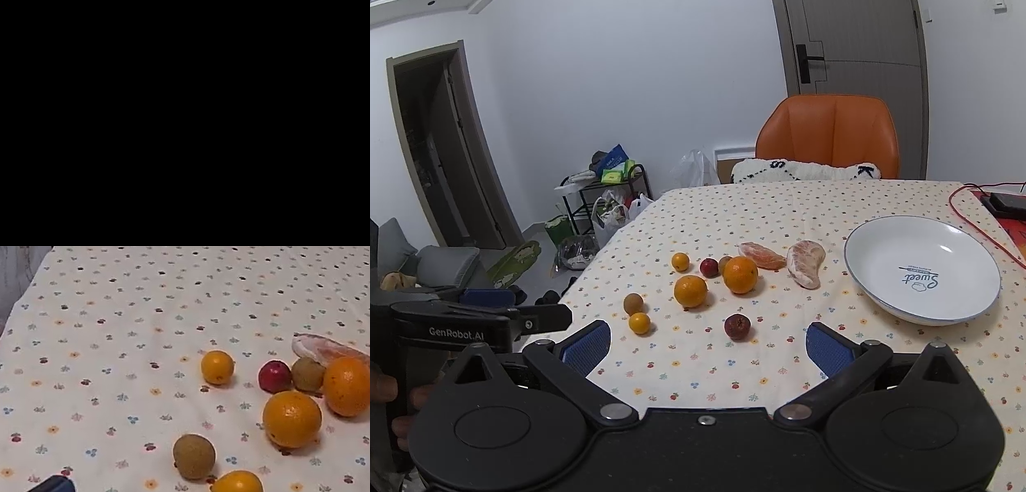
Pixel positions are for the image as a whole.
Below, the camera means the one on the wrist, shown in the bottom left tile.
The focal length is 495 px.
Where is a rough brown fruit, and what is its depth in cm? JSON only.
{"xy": [194, 455], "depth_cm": 28.8}
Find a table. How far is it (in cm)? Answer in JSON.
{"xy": [127, 292], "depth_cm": 47.7}
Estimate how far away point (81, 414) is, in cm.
32.6
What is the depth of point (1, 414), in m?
0.311
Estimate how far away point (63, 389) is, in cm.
34.3
